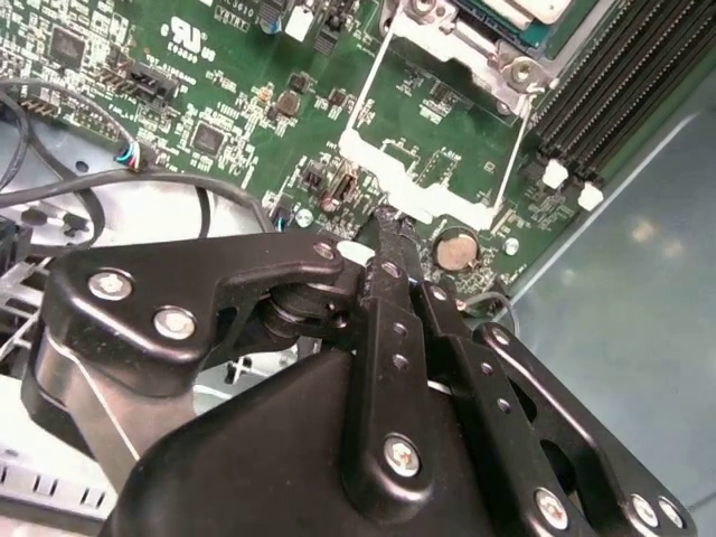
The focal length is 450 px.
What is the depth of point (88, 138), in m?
0.20
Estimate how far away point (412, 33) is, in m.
0.15
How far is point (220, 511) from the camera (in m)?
0.05
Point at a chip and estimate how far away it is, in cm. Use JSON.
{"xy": [65, 45], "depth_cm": 16.4}
